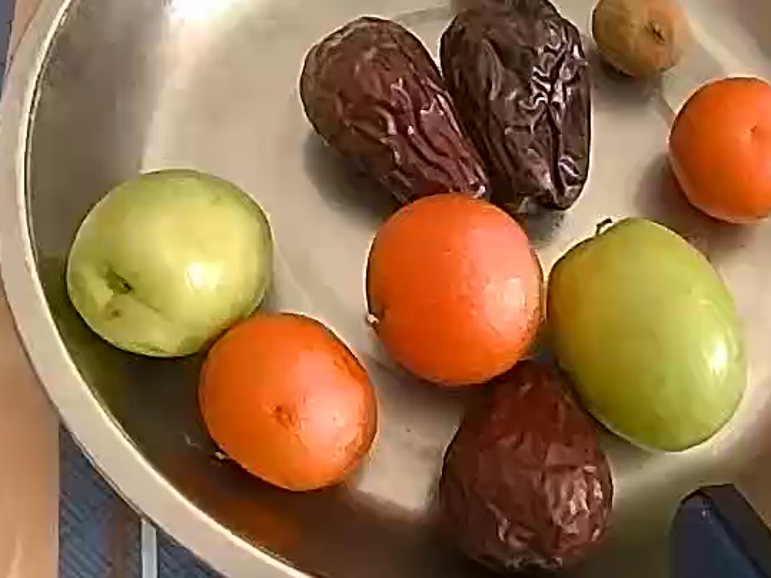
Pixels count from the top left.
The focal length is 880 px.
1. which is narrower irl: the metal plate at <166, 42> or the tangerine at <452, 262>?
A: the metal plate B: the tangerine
B
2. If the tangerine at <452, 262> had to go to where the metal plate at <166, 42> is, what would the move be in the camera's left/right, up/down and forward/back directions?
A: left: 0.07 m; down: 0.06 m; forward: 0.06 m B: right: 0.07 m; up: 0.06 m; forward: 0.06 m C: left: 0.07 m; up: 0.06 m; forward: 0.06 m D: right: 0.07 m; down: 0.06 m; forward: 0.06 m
C
